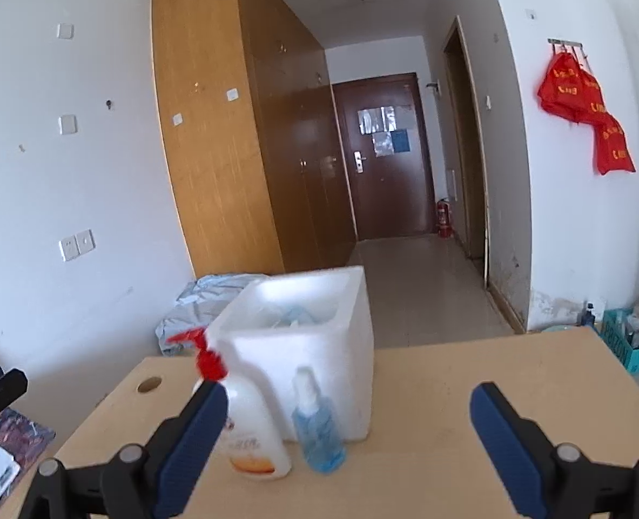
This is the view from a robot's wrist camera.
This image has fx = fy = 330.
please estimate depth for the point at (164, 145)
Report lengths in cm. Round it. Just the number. 170
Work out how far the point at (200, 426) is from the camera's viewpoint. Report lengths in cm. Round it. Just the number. 9
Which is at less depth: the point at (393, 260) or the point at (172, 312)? point at (172, 312)
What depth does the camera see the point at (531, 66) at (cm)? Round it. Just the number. 108
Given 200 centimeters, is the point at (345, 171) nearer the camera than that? no
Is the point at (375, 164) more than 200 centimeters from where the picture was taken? yes
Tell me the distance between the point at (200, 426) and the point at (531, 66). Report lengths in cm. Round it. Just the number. 168
